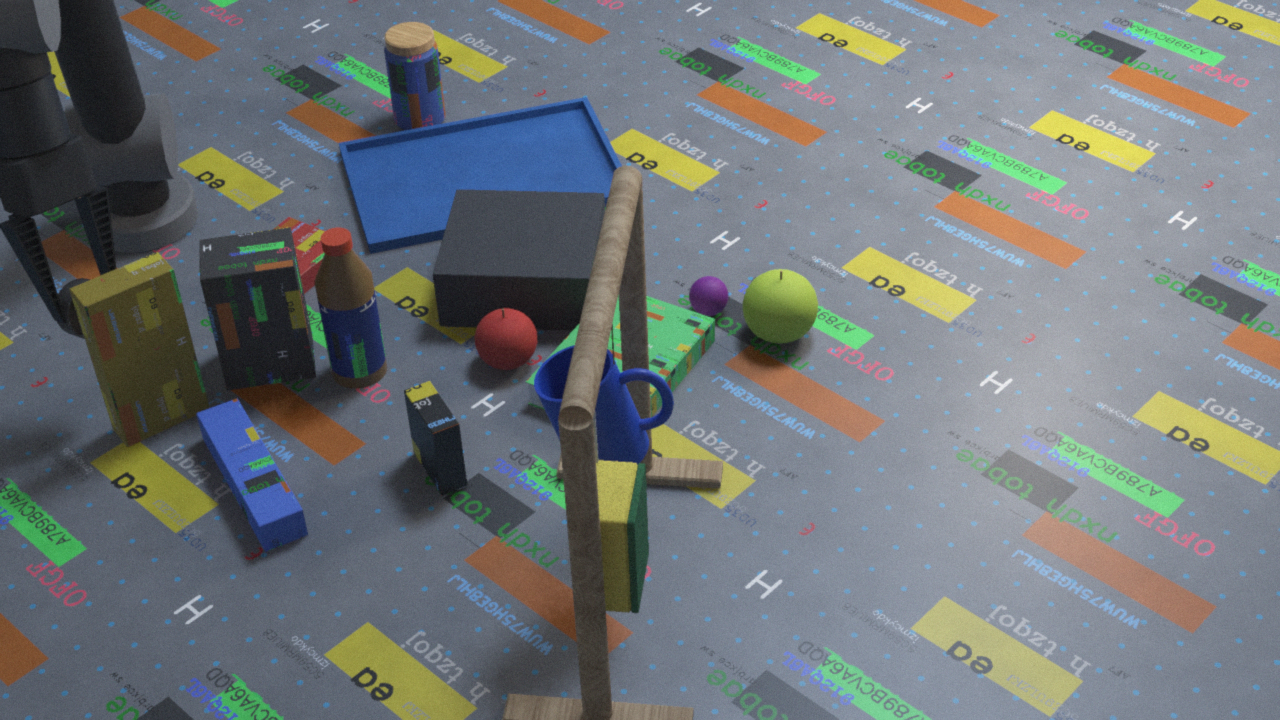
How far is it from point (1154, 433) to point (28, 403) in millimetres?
1148

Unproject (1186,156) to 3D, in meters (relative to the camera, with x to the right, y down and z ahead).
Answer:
(0.652, -0.243, 2.103)

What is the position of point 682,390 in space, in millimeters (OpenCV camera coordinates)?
(44, 31, 1815)

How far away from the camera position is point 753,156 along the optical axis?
2.131 metres

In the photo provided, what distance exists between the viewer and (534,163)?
6.983ft

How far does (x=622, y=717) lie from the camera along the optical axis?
148.8 cm

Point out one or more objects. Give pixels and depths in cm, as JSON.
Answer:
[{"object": "box", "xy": [436, 438], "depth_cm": 166.1}, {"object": "tray", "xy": [472, 156], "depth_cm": 214.4}]

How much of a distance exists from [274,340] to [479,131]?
493 millimetres

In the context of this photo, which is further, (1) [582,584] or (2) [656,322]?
(2) [656,322]

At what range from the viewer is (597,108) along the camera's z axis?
7.288 ft

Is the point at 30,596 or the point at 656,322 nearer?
the point at 30,596

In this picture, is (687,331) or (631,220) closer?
(631,220)

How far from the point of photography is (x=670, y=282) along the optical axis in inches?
76.80

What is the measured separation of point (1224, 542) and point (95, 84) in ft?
4.053

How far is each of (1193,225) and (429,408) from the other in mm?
910

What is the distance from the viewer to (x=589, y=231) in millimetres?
1906

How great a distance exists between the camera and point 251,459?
5.598 ft

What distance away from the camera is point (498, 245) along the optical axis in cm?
189.2
